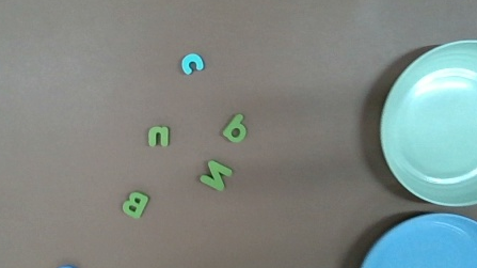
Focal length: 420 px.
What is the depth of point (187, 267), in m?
0.53
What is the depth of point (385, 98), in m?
0.51
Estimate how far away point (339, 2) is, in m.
0.49
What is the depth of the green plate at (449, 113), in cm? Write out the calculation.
Real size: about 19.4 cm
Edges: (449, 44), (449, 205)
Size in pixels = 205 - 44 = 161 px
Distance = focal length * real size / size in pixels = 420 * 19.4 / 161 = 50.6 cm
